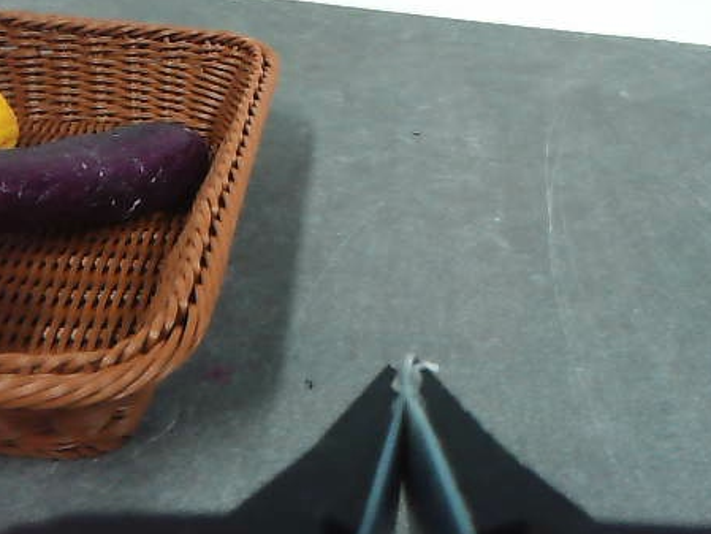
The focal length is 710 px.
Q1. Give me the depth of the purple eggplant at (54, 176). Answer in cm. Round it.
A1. 30 centimetres

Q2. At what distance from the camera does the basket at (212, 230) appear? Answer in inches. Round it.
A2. 11 inches

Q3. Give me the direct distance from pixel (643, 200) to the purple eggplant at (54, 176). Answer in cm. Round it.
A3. 34 centimetres

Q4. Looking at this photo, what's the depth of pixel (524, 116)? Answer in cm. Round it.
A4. 53 centimetres

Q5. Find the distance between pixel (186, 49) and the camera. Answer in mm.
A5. 421 millimetres

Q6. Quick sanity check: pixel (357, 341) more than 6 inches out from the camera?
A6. yes

